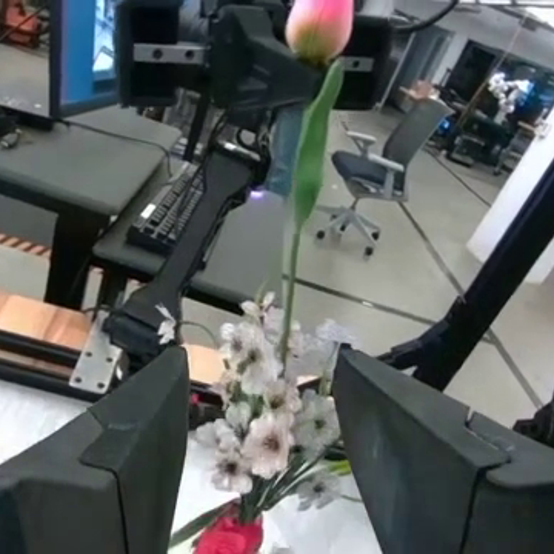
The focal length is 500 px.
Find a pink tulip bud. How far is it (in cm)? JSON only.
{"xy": [316, 37], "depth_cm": 24.6}
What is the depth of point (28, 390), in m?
0.649
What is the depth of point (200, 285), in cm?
88.3
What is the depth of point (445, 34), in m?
5.046
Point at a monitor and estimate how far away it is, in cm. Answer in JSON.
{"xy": [83, 53], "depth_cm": 81.1}
